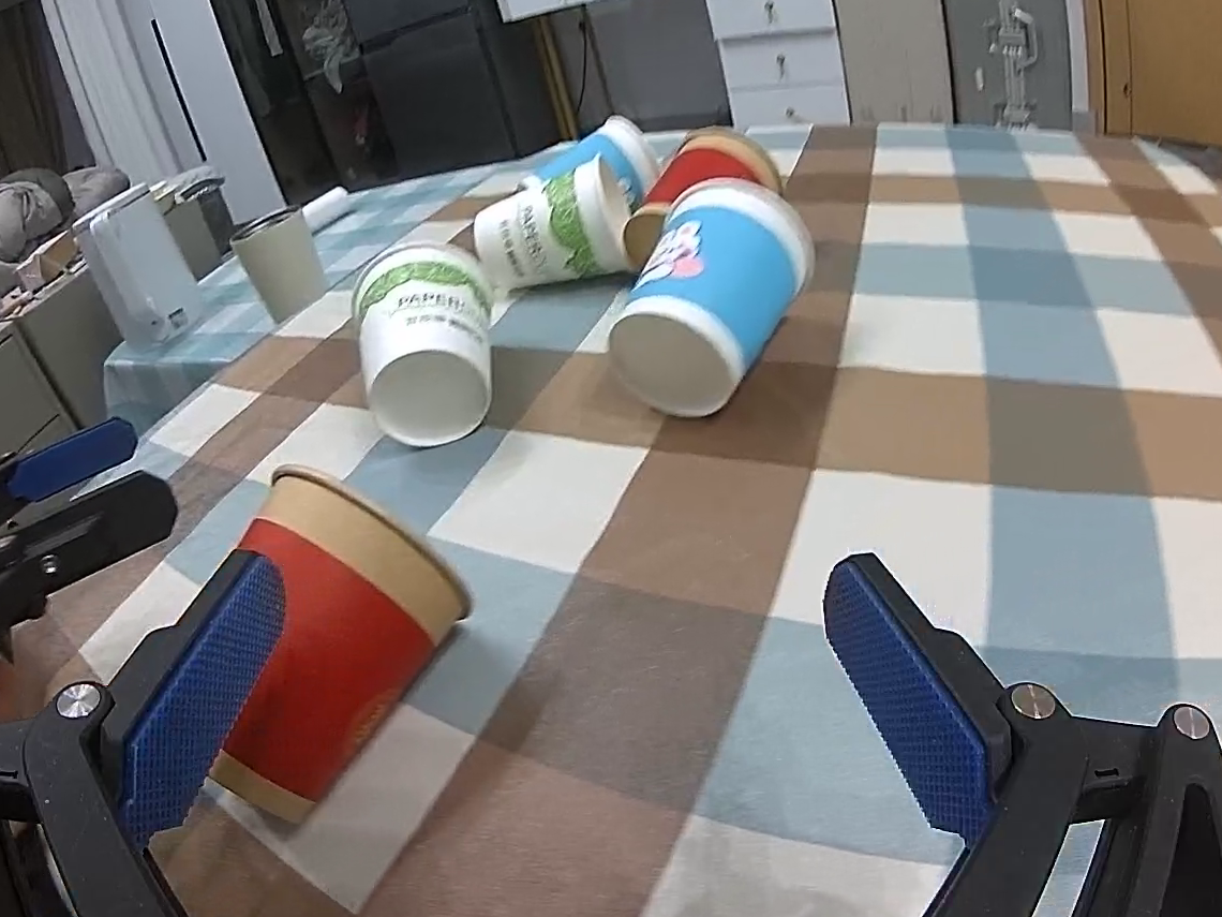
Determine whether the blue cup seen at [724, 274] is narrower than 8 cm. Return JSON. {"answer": true}
